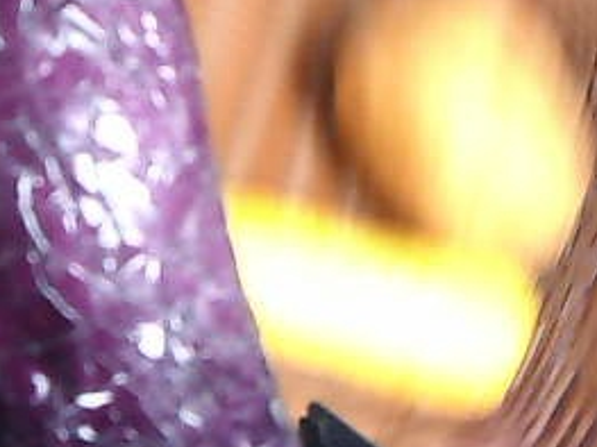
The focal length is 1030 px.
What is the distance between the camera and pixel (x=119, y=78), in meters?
Roughly 0.084 m.
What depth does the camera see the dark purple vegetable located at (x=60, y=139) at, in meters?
Somewhere near 0.082 m.
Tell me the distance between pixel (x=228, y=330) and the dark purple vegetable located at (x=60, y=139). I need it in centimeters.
Around 2.1 cm, point to point.
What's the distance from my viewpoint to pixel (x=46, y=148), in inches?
It's 3.2 in away.
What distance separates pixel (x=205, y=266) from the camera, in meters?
0.086 m, roughly.
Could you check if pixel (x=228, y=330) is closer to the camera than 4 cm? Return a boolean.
False
